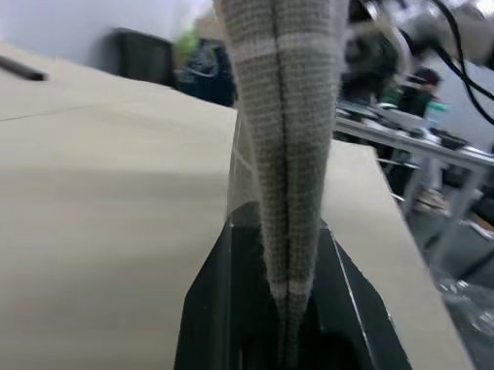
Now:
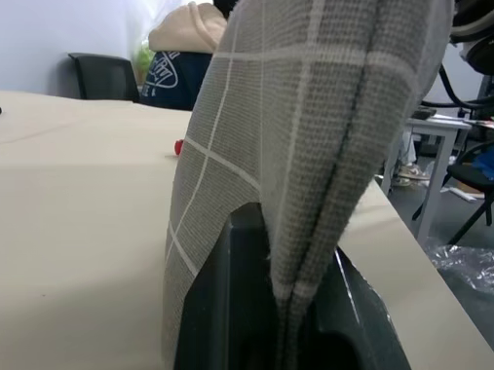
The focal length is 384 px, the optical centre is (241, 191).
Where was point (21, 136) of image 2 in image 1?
[63, 107]
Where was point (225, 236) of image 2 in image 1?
on the gripper
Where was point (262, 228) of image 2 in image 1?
on the gripper
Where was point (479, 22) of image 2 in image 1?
moved
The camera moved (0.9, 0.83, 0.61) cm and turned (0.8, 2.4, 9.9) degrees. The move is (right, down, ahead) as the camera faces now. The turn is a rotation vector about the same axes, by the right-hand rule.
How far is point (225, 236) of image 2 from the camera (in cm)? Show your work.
In image 1: it moves with the camera, so can't triangulate
Estimated depth: about 7.1 cm
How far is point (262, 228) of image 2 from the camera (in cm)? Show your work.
In image 1: it moves with the camera, so can't triangulate
Estimated depth: about 7.3 cm
